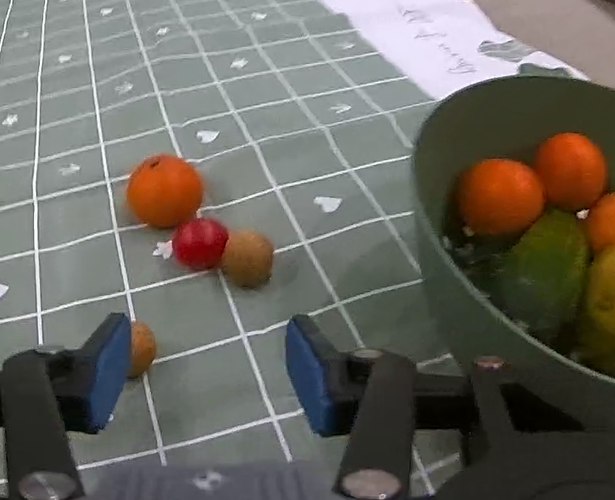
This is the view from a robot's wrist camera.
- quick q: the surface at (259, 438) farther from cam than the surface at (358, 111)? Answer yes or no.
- no
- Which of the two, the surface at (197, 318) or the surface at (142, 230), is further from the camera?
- the surface at (142, 230)
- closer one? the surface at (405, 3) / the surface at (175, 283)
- the surface at (175, 283)
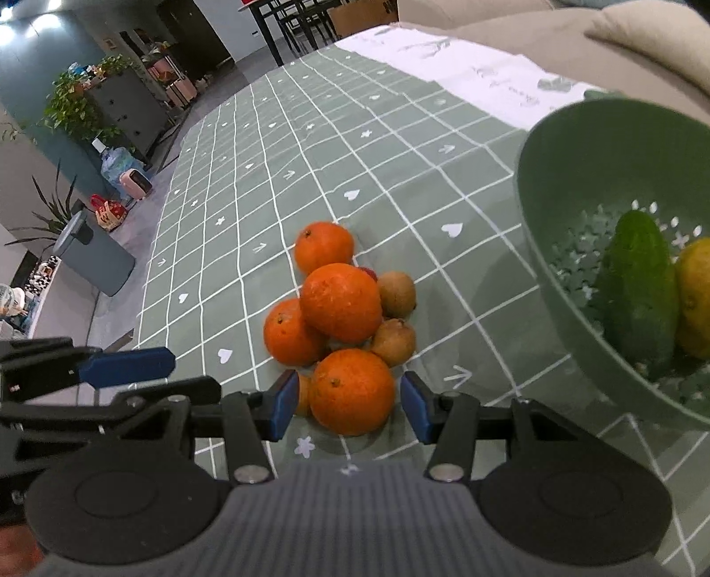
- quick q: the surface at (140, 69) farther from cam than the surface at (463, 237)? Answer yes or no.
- yes
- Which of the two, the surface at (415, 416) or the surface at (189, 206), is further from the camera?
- the surface at (189, 206)
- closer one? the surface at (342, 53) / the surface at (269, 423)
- the surface at (269, 423)
